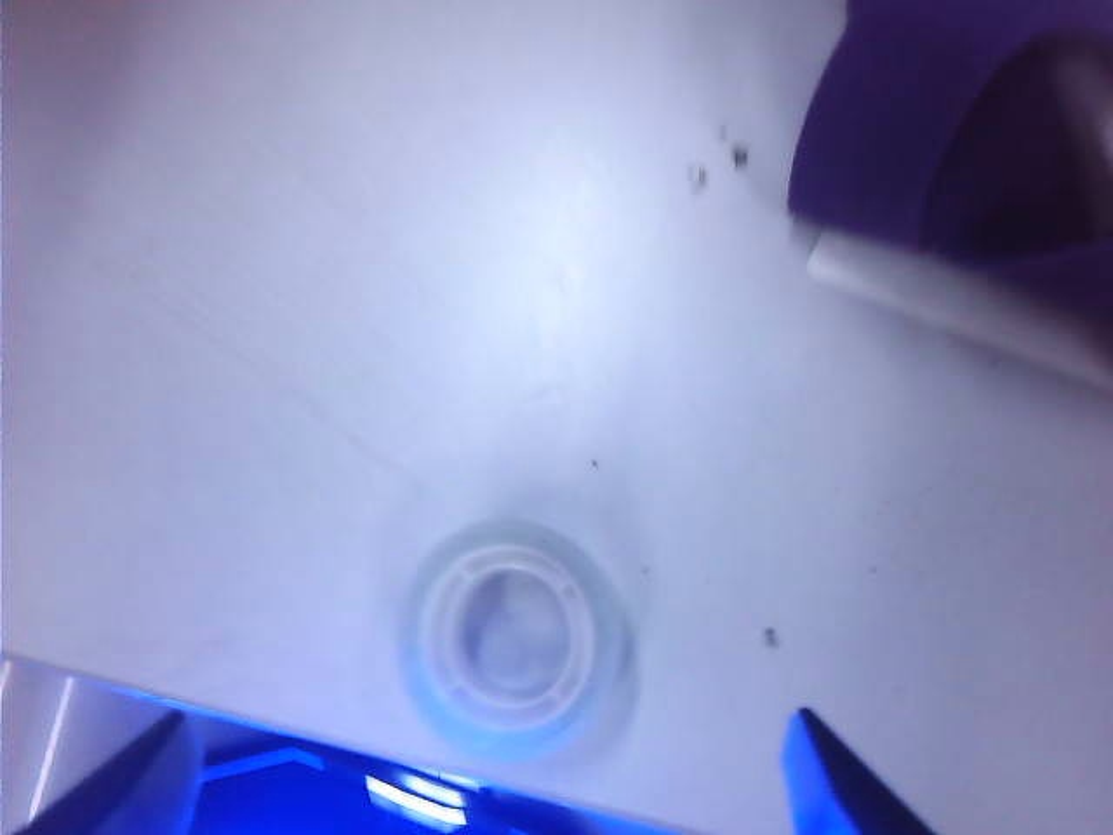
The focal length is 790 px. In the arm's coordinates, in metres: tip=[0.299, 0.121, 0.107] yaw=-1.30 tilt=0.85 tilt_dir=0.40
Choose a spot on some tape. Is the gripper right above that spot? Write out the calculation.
Tape: pixel (508, 642)
Where the gripper would land: (581, 690)
Offset right in the picture ≈ -0.016 m
Offset up in the picture ≈ 0.009 m
Picture right, in the arm's axes = (cos(yaw), sin(yaw)) = (cos(-1.30), sin(-1.30)) = (0.267, -0.964)
Picture up, in the arm's axes = (-sin(yaw), cos(yaw)) = (0.964, 0.267)
Move = offset right × picture right + offset up × picture up = -0.016 × (0.267, -0.964) + 0.009 × (0.964, 0.267) = (0.004, 0.018) m
Goal = tip + move = (0.299, 0.121) + (0.004, 0.018) = (0.303, 0.139) m
Distance to move = √(0.004² + 0.018²) = 0.018 m
Lined up (within 0.02 m)? 0.018 < 0.02, so yes
